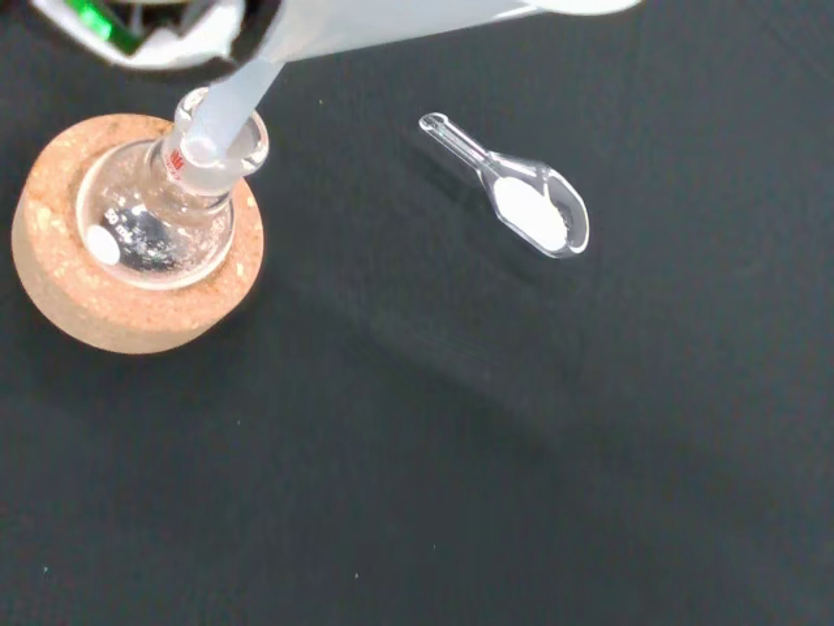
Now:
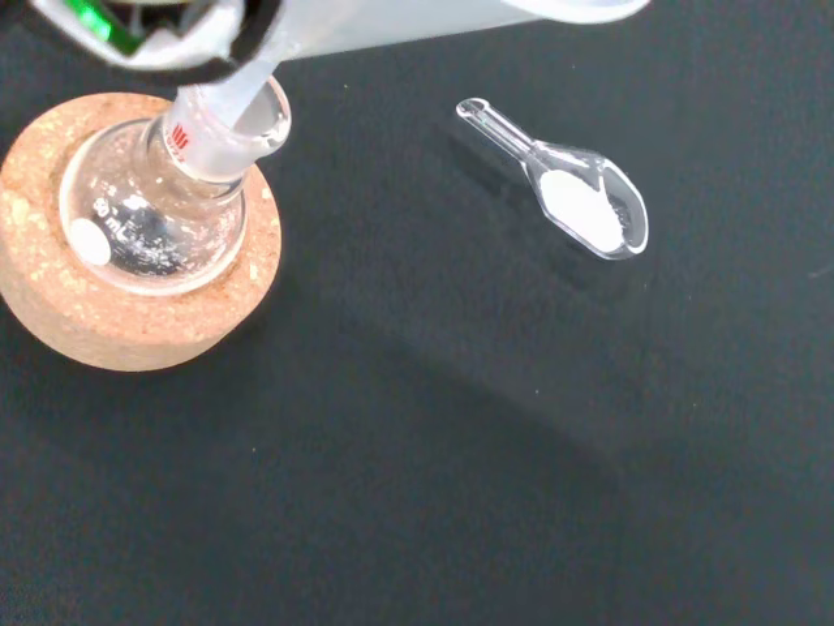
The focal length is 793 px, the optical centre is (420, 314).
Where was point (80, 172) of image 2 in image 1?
[93, 185]
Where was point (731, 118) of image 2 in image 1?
[671, 128]
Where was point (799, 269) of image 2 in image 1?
[728, 266]
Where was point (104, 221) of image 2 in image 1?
[114, 227]
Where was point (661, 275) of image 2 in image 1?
[601, 272]
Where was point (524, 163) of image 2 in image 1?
[479, 171]
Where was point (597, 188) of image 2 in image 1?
[543, 194]
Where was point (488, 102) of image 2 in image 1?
[446, 116]
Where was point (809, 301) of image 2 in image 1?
[737, 296]
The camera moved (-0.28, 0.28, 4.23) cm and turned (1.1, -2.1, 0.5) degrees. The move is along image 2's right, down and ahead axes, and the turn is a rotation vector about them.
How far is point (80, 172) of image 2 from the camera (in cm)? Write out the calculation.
Same point in image 1: (93, 185)
Lens distortion: small
Without the rotation = (93, 185) rotated by (-1.1, 2.1, -0.5) degrees = (126, 205)
Shift in x = 126 - 80 = 46 px
Pixels from centre = 126 - 420 = -294 px
Depth = (focal length × move right - pixels from centre × move ahead) / shift = (793 × (-0.28) - (-294) × 4.23) / 46 = (-222.04 - (-1243.62)) / 46 = 1021.58 / 46 = 22.2 cm
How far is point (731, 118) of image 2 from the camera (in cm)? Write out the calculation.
Same point in image 1: (671, 128)
Lens distortion: small
Without the rotation = (671, 128) rotated by (-1.1, 2.1, -0.5) degrees = (701, 139)
Shift in x = 701 - 731 = -30 px
Pixels from centre = 701 - 420 = 281 px
Depth = (focal length × move right - pixels from centre × move ahead) / shift = (793 × (-0.28) - 281 × 4.23) / (-30) = (-222.04 - 1188.63) / (-30) = -1410.67 / (-30) = 47.0 cm
